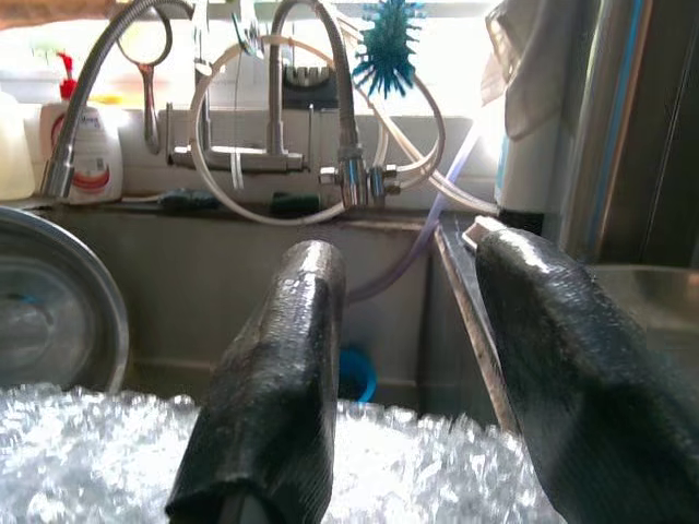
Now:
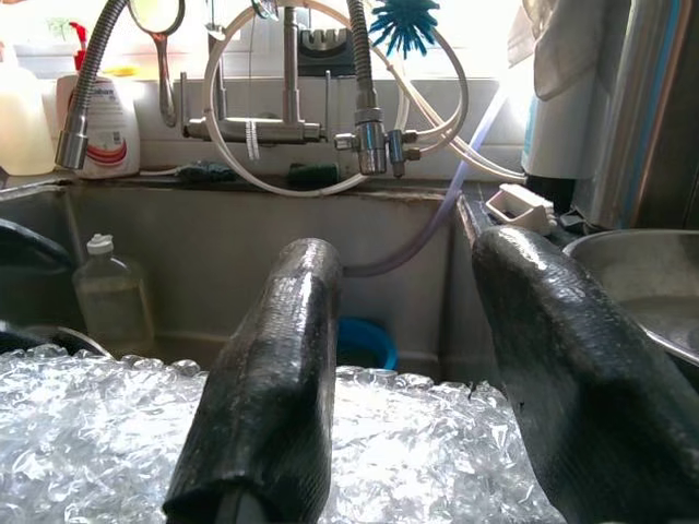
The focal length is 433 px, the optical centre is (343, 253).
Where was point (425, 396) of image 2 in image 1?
[411, 431]
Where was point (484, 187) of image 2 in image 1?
[460, 218]
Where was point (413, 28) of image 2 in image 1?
[393, 72]
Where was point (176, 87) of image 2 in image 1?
[161, 117]
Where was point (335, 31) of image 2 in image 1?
[318, 68]
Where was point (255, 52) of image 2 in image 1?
[240, 85]
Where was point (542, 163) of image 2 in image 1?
[513, 197]
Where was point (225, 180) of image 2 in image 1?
[208, 208]
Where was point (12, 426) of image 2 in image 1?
[19, 470]
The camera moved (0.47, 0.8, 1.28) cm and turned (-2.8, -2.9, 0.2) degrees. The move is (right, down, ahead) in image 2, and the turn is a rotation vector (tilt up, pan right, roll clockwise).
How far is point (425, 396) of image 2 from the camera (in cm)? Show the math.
In image 1: (411, 431)
Lens distortion: small
Corrected for the turn = (411, 431) rotated by (2.8, 2.9, -0.2) degrees = (433, 408)
Parallax in y = 408 - 396 = 12 px
Pixels from centre = 408 - 253 = 155 px
Depth = (focal length * move down - pixels from centre * move ahead) / parallax = (433 * 0.8 - 155 * 1.28) / 12 = (346.4 - 198.4) / 12 = 148 / 12 = 12.3 cm
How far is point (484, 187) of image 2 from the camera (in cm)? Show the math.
In image 1: (460, 218)
Lens distortion: small
Corrected for the turn = (460, 218) rotated by (2.8, 2.9, -0.2) degrees = (484, 195)
Parallax in y = 195 - 187 = 8 px, too small to triangulate
Depth by eye: about 47.8 cm
